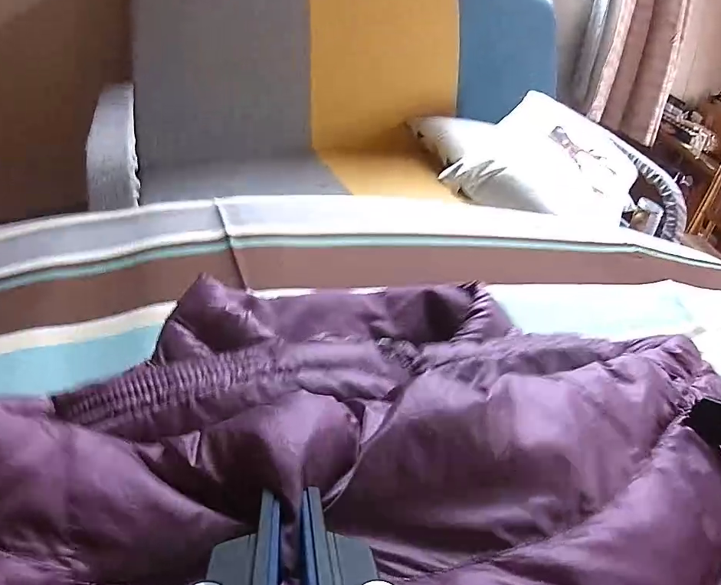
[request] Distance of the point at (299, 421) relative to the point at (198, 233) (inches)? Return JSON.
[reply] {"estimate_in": 9.3}
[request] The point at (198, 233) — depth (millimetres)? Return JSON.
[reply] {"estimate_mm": 328}
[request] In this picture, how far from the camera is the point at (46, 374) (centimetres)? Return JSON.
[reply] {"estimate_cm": 20.9}
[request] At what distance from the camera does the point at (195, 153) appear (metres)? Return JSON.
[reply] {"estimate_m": 0.941}
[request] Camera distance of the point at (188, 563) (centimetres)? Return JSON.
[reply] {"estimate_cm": 11.2}
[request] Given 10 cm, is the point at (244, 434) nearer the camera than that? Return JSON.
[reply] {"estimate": false}
